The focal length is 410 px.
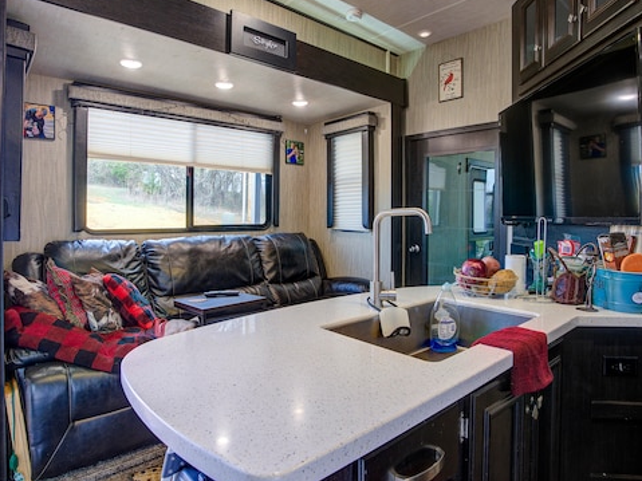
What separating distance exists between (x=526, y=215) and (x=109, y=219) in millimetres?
3041

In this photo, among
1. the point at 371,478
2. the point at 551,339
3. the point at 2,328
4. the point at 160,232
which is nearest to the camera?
the point at 371,478

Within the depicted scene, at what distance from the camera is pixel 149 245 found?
10.6 feet

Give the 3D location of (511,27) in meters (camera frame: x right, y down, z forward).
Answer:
(1.43, -1.61, 3.10)

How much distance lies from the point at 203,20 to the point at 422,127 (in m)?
2.17

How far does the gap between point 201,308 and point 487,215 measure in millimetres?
2397

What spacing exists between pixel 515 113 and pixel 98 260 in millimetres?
2892

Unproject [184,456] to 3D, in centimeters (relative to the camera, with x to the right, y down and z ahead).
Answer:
(-22, 34, 66)

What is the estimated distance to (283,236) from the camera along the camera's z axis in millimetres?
4146

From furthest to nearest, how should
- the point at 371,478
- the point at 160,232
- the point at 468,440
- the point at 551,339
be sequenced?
the point at 160,232 > the point at 551,339 > the point at 468,440 > the point at 371,478

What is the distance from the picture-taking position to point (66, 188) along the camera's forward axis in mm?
3029

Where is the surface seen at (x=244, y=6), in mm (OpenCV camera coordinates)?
(-542, -1659, 2826)

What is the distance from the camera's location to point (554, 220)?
2.12 m

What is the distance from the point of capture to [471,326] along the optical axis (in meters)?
1.80

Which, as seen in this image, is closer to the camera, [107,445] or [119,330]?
[107,445]

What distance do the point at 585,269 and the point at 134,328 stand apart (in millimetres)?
2449

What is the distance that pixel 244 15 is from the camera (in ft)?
8.90

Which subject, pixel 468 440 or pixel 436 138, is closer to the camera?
pixel 468 440

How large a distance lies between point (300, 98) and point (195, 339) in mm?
2927

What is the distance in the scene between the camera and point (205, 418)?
2.38 ft

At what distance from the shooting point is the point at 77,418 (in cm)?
195

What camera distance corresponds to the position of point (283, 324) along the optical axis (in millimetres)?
1377

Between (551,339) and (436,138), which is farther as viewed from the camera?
(436,138)
